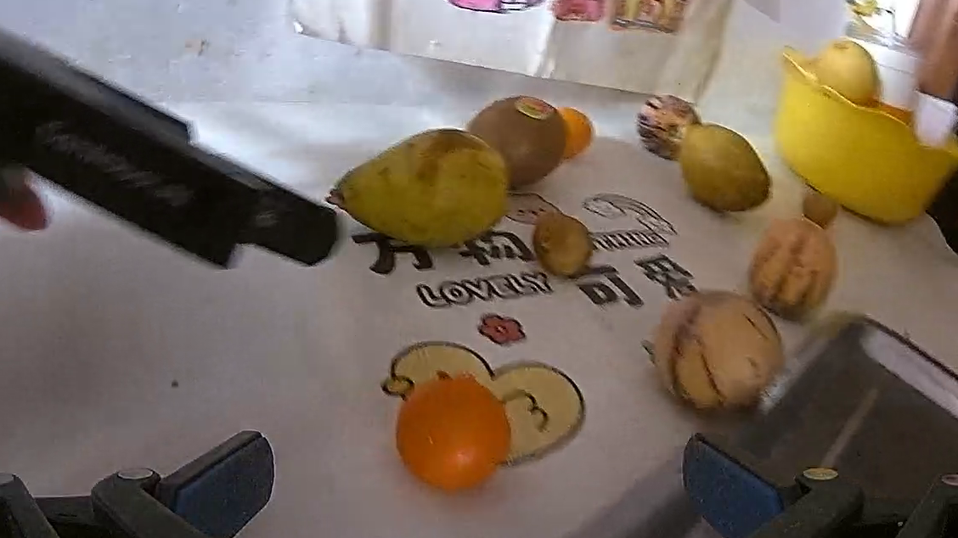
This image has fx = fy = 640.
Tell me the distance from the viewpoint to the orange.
7.0 inches
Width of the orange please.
1.3 inches
